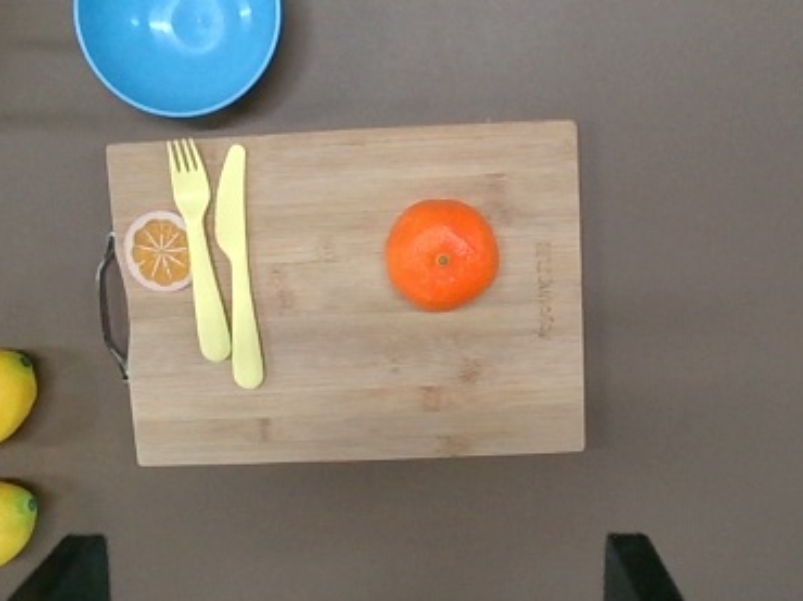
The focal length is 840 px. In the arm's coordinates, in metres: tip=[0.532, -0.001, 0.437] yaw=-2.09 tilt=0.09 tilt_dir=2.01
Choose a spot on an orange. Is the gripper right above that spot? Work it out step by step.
Orange: pixel (441, 246)
Going straight down, the gripper lands at: (426, 239)
Gap right in the image ≈ 0.009 m
Gap up in the image ≈ -0.004 m
Image right, in the arm's axes = (cos(yaw), sin(yaw)) = (cos(-2.09), sin(-2.09)) = (-0.496, -0.868)
Image up, in the arm's axes = (-sin(yaw), cos(yaw)) = (0.868, -0.496)
Move = gap right × image right + gap up × image up = 0.009 × (-0.496, -0.868) + (-0.004) × (0.868, -0.496) = (-0.008, -0.006) m
Goal = tip + move = (0.532, -0.001) + (-0.008, -0.006) = (0.524, -0.007) m
Distance to move = √((-0.008)² + (-0.006)²) = 0.010 m
Lined up (within 0.02 m)? 0.010 < 0.02, so yes
